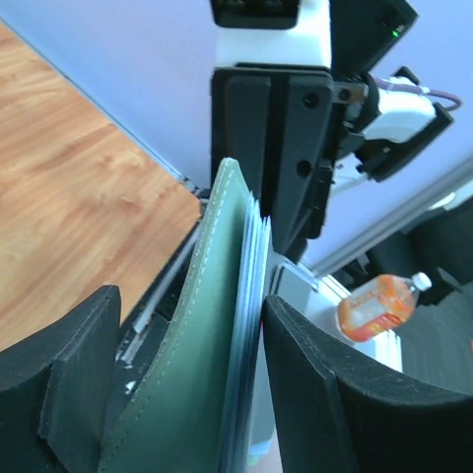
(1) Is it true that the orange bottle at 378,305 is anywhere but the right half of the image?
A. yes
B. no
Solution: B
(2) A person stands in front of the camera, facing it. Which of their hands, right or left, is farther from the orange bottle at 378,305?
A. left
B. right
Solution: B
